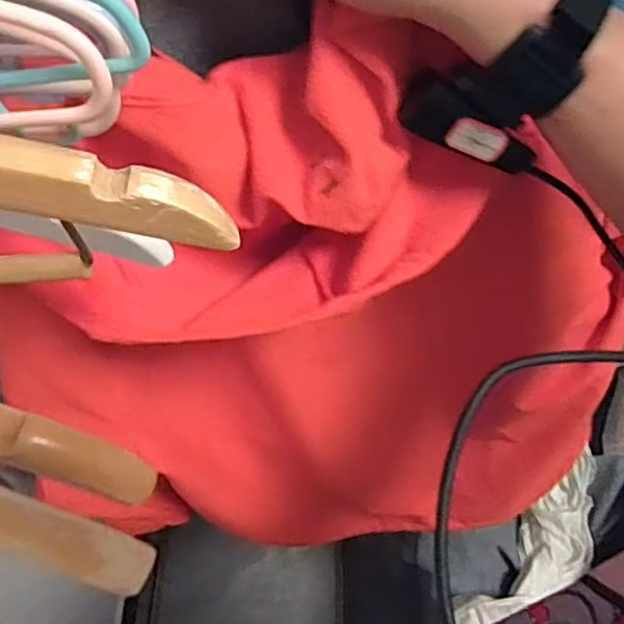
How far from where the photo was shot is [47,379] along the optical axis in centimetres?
42.9

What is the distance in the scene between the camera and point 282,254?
0.431m

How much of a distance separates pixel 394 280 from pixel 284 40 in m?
0.148

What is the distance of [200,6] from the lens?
14.29 inches

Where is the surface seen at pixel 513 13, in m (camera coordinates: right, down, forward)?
(0.085, -0.127, 0.268)

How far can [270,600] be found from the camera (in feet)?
4.912

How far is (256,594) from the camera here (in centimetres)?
151.2

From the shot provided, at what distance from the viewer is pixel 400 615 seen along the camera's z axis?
1406mm

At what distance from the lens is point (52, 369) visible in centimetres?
42.3

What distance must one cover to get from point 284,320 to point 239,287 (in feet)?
0.183

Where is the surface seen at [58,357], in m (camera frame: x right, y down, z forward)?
(-0.150, 0.024, 0.417)

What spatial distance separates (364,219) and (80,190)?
0.204 m

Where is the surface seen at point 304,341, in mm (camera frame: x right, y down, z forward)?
(-5, 22, 564)

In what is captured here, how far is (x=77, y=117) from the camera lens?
0.630 ft

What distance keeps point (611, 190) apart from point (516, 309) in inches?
9.19

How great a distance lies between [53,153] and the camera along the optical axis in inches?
7.32
